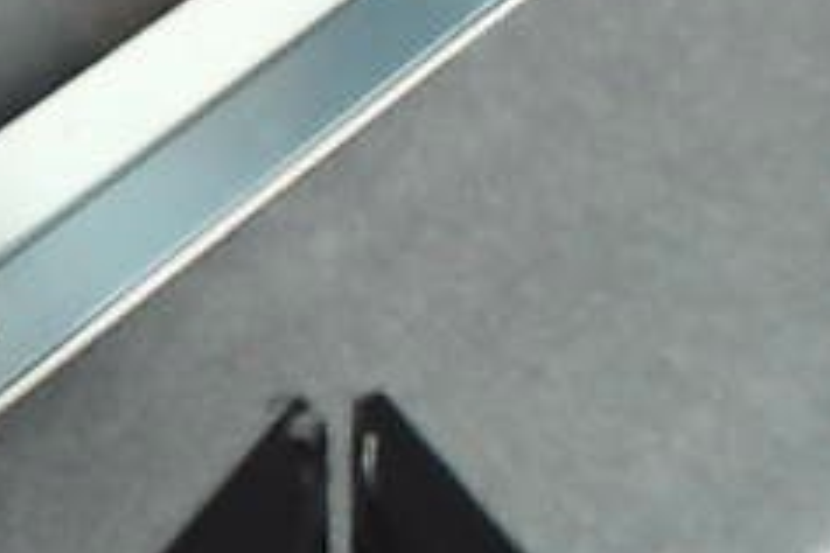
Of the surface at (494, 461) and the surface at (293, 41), the surface at (293, 41) is higher.
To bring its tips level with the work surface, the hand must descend 19.5 cm.
